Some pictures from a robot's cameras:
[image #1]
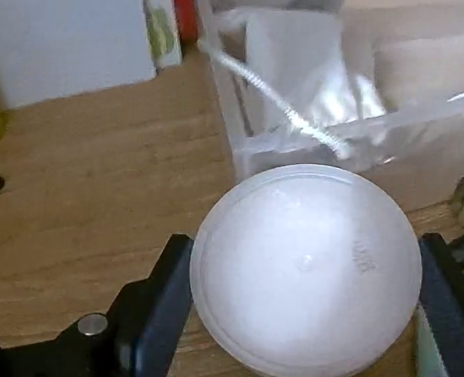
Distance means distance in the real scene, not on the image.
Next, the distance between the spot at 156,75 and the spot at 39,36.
91 millimeters
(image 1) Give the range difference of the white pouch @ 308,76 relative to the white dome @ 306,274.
76 millimeters
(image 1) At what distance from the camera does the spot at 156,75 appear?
294 millimeters
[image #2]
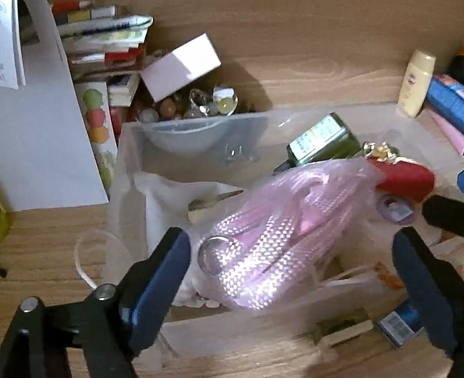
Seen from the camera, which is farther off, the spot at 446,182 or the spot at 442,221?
the spot at 446,182
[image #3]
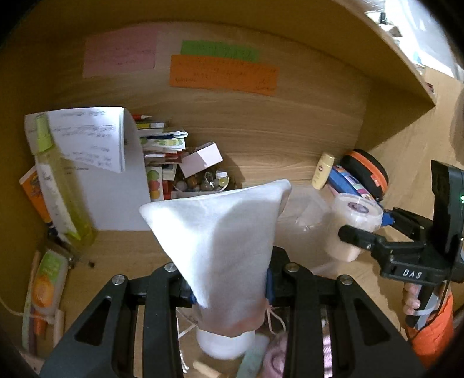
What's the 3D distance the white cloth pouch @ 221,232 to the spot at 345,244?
159 millimeters
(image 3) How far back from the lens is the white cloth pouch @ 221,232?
75 millimeters
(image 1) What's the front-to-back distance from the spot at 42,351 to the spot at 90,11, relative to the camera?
163 millimeters
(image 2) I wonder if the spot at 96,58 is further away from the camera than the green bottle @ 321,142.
no
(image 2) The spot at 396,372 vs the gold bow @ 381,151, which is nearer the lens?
the spot at 396,372
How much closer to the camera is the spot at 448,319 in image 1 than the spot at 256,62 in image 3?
198 millimeters
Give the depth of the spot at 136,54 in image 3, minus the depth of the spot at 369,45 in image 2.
-120 millimeters
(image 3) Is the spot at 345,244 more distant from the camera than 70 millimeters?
yes
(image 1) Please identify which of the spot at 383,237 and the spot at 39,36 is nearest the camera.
the spot at 383,237
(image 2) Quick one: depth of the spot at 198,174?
268 millimeters
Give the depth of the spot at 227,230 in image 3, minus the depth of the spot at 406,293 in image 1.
-26 millimeters
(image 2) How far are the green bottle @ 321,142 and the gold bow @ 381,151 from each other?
49 millimeters
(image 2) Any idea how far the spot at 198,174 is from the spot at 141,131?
67 millimeters
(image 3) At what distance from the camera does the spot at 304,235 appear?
322 millimeters
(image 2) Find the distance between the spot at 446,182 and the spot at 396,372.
160 millimeters
